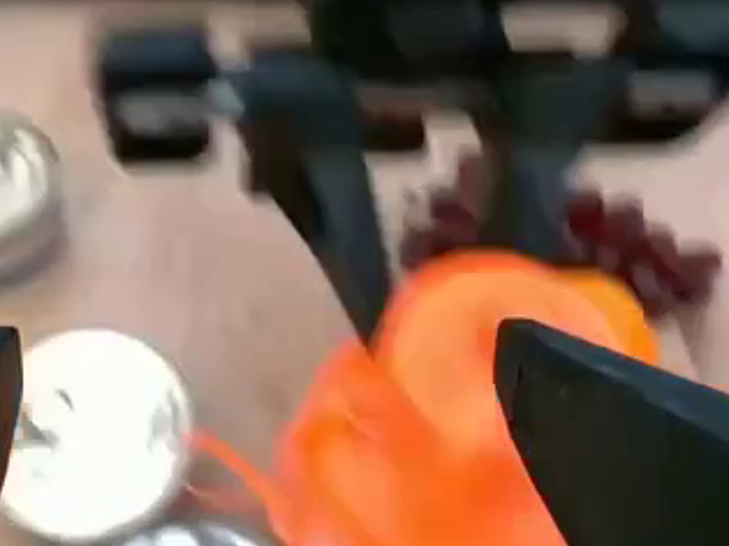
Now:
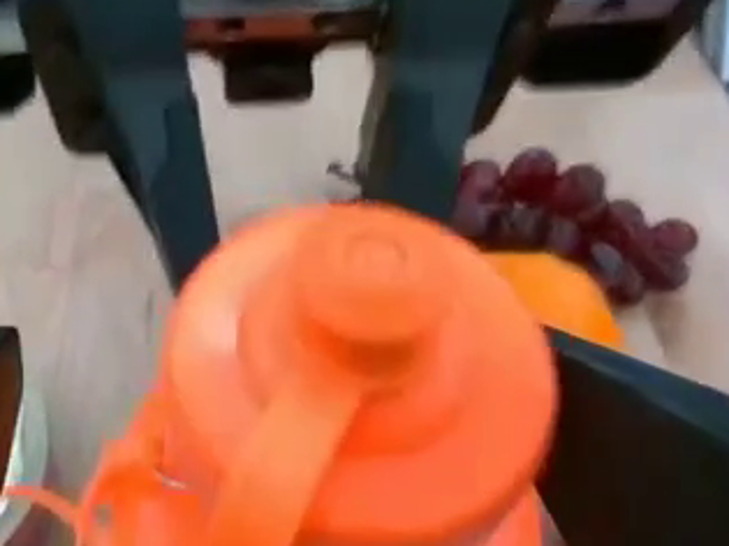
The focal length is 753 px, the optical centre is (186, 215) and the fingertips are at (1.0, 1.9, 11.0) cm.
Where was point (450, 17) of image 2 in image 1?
[547, 120]
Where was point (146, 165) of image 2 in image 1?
[335, 220]
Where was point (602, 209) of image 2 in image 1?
[641, 238]
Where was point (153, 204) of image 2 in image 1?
[340, 248]
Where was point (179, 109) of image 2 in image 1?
[358, 182]
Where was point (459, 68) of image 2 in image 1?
[554, 154]
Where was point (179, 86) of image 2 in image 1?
[356, 164]
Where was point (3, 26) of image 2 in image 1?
[201, 107]
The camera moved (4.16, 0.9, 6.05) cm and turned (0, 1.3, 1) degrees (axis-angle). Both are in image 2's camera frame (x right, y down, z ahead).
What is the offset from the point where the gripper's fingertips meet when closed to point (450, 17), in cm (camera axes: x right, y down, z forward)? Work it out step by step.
Match in image 1: (547, 120)
Lens distortion: small
Without the rotation = (547, 120) rotated by (0, -1.3, -1) degrees = (525, 115)
Parallax in y = 115 - 17 = 98 px
Pixels from centre = 115 - 215 = -100 px
Depth = (focal length * move down - pixels from centre * move ahead) / parallax = (753 * 0.9 - (-100) * 6.05) / 98 = (677.7 - (-605)) / 98 = 1282.7 / 98 = 13.1 cm
Right of the camera = (x - centre x) * depth / focal length = (450 - 186) * 13.1 / 753 = 4.6 cm
Down from the camera = (y - centre y) * depth / focal length = (17 - 215) * 13.1 / 753 = -3.4 cm
From the fingertips = (right, down, depth) - fingertips = (4.6, -3.4, 13.1) - (1.0, 1.9, 11.0) = (3.6, -5.3, 2.1) cm
Would the fingertips close on that exact spot? no
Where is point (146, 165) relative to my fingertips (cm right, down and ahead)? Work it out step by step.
Match in image 1: (335, 220)
Lens distortion: small
Without the rotation = (335, 220) rotated by (0, -1.3, -1) degrees = (317, 218)
Parallax in x = 317 - 146 = 171 px
Pixels from centre = 317 - 186 = 131 px
Depth = (focal length * move right - pixels from centre * move ahead) / parallax = (753 * 4.16 - 131 * 6.05) / 171 = (3132.48 - 792.55) / 171 = 2339.93 / 171 = 13.7 cm
Right of the camera = (x - centre x) * depth / focal length = (146 - 186) * 13.7 / 753 = -0.7 cm
Down from the camera = (y - centre y) * depth / focal length = (165 - 215) * 13.7 / 753 = -0.9 cm
From the fingertips = (right, down, depth) - fingertips = (-0.7, -0.9, 13.7) - (1.0, 1.9, 11.0) = (-1.7, -2.8, 2.7) cm
Would the fingertips close on that exact spot? no
